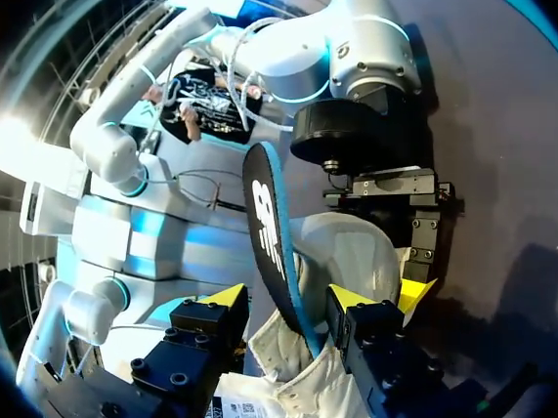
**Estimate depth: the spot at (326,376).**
9cm

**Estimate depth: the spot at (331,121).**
11cm

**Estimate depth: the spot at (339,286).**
11cm

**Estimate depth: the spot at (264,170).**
11cm

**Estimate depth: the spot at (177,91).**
102cm

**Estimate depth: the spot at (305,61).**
20cm

